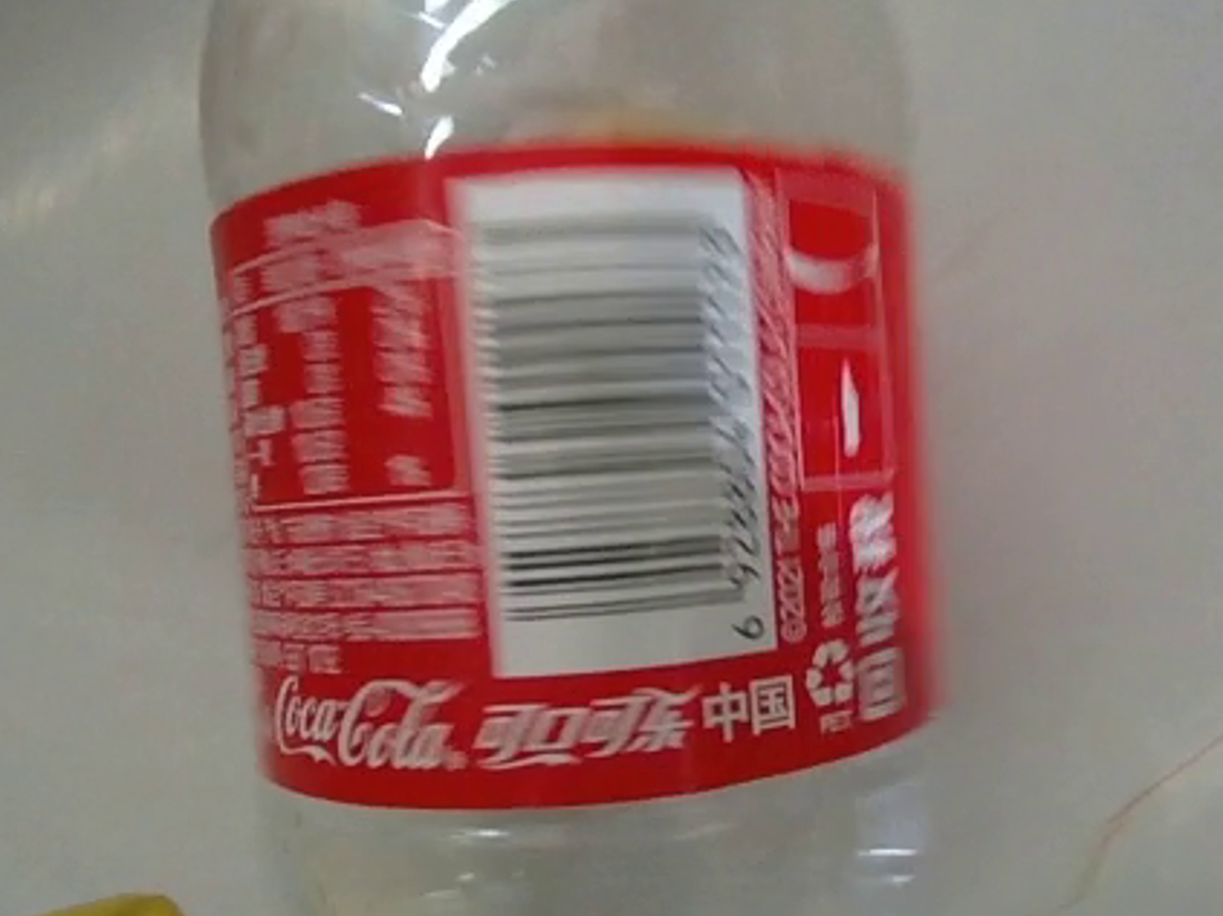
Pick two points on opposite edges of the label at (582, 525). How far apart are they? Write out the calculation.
Real span: about 4.6 cm
Edges: (554, 150), (604, 801)
Span in pixels = sqrt((604 - 554)^2 + (801 - 150)^2) = 653 px
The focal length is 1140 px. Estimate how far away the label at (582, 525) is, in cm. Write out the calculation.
Distance = focal length * real span / span in pixels = 1140 * 4.6 / 653 = 8.0 cm
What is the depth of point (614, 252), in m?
0.08
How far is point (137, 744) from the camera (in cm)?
14.2
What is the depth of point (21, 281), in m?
0.14
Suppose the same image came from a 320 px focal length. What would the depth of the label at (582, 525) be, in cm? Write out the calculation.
Distance = focal length * real span / span in pixels = 320 * 4.6 / 653 = 2.3 cm
